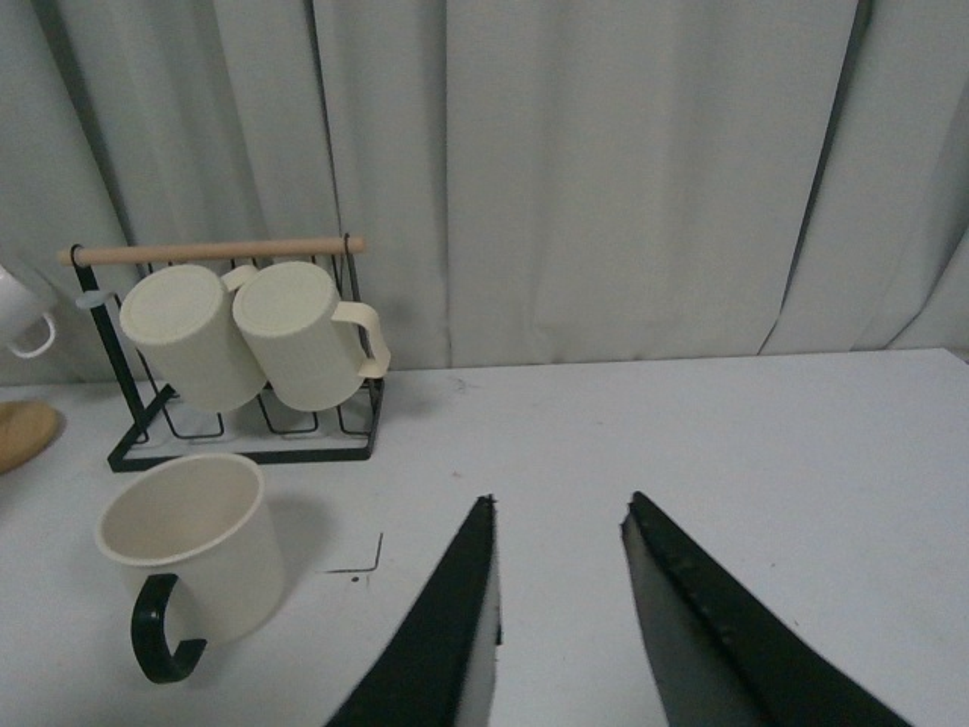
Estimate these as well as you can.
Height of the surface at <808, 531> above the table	0.00 m
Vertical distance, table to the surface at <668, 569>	0.27 m
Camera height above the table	0.34 m
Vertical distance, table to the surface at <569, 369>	0.00 m
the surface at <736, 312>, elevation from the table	0.06 m
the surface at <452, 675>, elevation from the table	0.28 m
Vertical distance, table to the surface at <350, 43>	0.32 m
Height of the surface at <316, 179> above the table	0.21 m
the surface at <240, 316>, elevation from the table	0.15 m
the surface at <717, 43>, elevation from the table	0.31 m
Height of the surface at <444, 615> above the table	0.27 m
